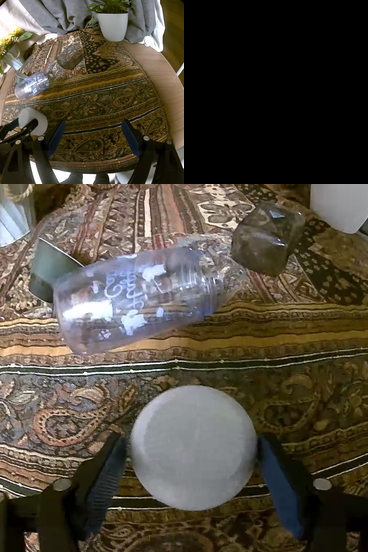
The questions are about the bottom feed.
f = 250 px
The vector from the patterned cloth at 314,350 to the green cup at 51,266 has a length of 10.4 in.
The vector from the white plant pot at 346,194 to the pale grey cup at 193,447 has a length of 18.3 in.
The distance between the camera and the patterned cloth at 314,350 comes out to 8.0 in.
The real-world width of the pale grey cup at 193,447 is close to 2.3 in.
